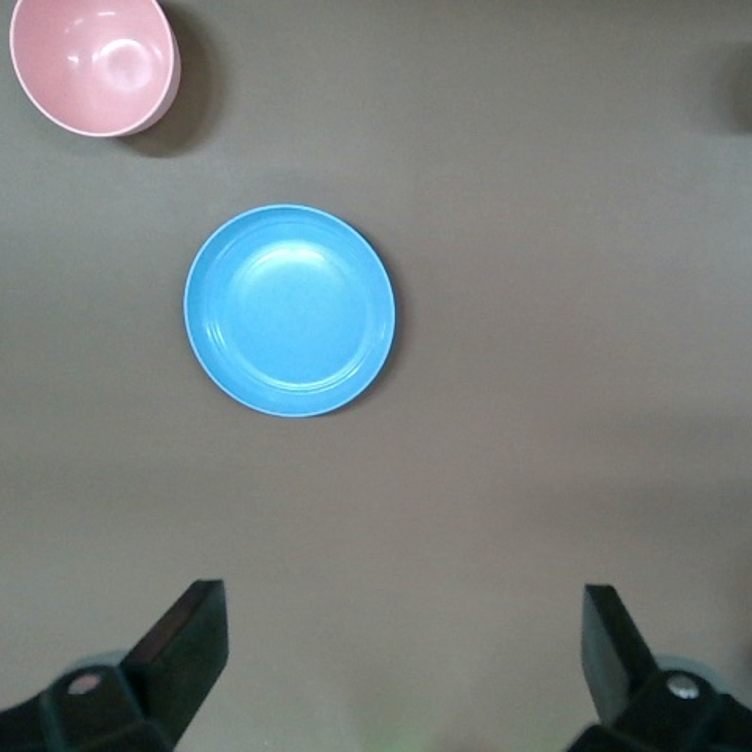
Pretend the robot grabs the pink dish at x=96, y=61 and brings it to the blue dish at x=287, y=289. Does the gripper carry it left or right in the frame?
=> right
Would the blue dish at x=287, y=289 be narrow enough for fingers opened to 40 cm? Answer yes or no.
=> yes
Which direction on screen, down or up, brings the blue dish at x=287, y=289 to the pink dish at x=96, y=61?
=> up
